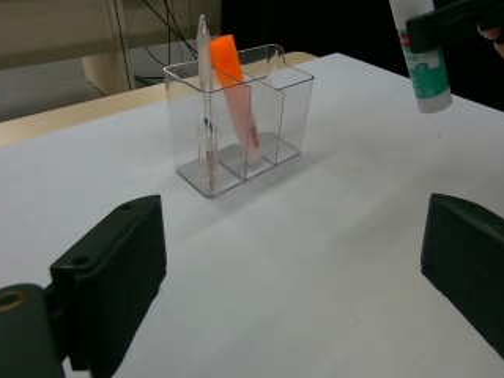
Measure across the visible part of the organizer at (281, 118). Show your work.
Real span ≈ 13.0 cm
Edge pixels: (173, 134), (307, 106)
Span in the image = √((307 − 173)² + (134 − 106)²) = 137 px
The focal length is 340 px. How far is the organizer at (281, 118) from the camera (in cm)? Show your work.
Depth = focal length × real span / span in the image = 340 × 13.0 / 137 = 32.3 cm
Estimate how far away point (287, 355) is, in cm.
20.4
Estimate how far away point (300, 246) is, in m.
0.27
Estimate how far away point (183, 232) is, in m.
0.28
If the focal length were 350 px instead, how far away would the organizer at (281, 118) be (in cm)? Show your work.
Depth = focal length × real span / span in the image = 350 × 13.0 / 137 = 33.2 cm
